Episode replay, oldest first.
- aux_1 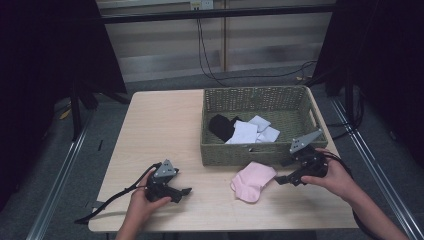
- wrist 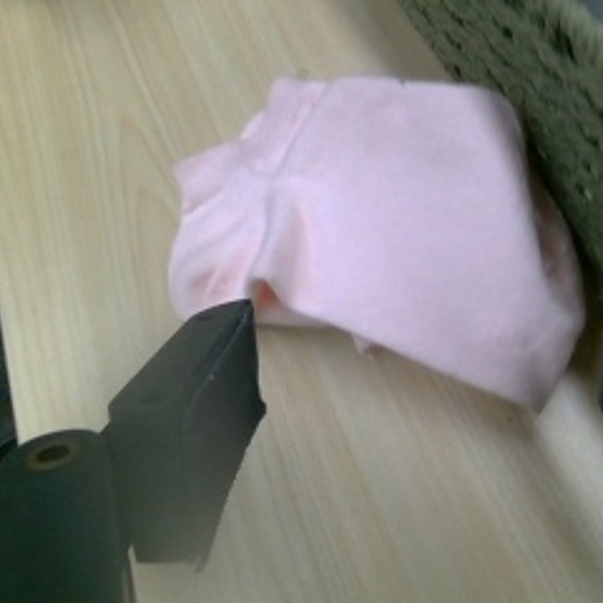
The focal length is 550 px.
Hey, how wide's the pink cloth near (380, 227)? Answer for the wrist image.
79 mm
